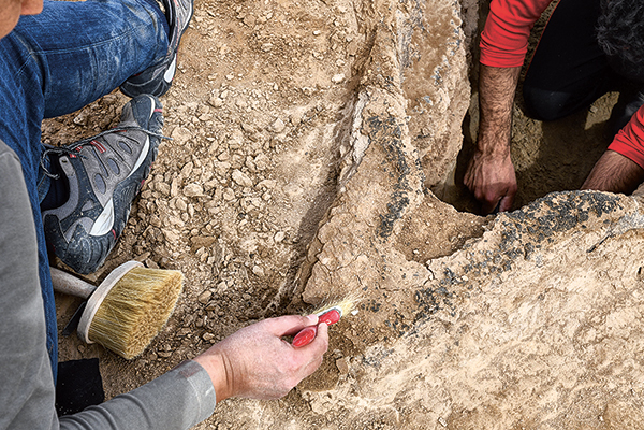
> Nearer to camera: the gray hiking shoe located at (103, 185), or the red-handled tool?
red-handled tool
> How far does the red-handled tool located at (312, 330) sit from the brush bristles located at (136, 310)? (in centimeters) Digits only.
24.6
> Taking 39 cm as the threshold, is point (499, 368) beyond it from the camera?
Yes
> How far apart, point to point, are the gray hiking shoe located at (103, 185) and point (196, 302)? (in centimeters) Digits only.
23.5
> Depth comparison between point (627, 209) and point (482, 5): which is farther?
point (482, 5)
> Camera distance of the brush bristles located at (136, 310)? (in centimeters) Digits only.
77.5
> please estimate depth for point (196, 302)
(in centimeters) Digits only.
84.9
